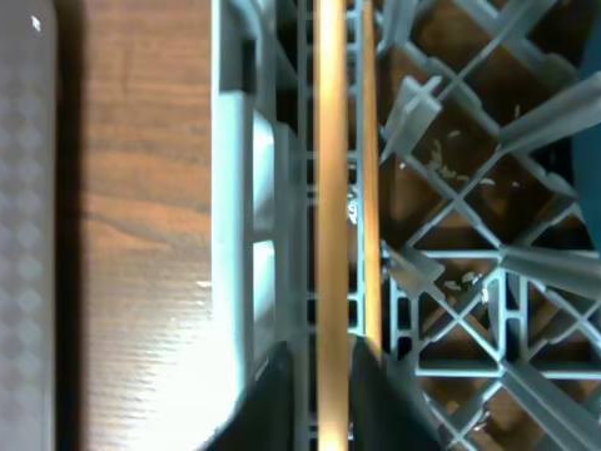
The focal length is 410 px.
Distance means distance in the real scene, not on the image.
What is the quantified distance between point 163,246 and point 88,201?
49 millimetres

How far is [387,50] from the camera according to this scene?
0.192 m

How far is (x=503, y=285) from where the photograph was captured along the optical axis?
18.0 centimetres

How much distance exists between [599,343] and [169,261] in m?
0.212

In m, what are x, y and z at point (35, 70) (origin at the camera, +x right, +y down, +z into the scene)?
(-0.144, -0.084, 0.227)

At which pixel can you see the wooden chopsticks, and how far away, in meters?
(333, 188), 0.094 meters

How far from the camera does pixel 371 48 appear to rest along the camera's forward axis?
0.187 meters

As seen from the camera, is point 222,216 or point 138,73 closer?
point 222,216

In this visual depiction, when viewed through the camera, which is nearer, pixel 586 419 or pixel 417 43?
pixel 586 419

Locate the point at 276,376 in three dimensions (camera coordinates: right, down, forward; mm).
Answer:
(-5, 29, 78)

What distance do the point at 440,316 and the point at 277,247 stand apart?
0.312 ft

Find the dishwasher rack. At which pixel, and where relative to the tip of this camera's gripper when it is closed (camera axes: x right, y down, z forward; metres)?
[476,312], offset (0.078, 0.007, 0.092)

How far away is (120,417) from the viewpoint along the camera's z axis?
22.6 centimetres

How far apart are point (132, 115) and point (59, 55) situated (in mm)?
54

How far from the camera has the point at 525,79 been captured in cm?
18.9

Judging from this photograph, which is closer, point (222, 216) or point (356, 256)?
point (222, 216)

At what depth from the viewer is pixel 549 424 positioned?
0.452 feet

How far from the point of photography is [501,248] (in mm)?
178

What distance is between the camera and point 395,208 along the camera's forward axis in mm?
200
